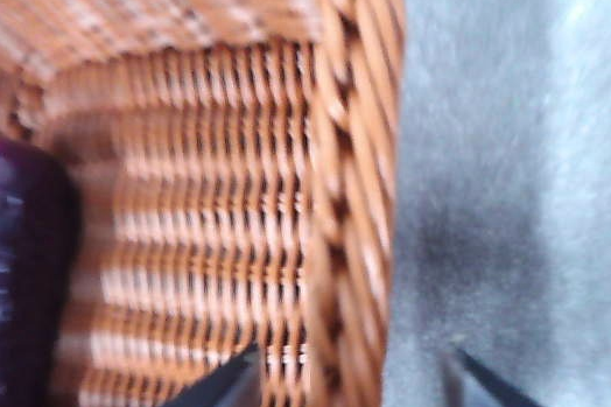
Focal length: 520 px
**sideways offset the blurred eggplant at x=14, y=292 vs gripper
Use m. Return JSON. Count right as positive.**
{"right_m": -0.098}

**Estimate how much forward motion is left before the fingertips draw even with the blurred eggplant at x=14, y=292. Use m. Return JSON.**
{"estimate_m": 0.020}

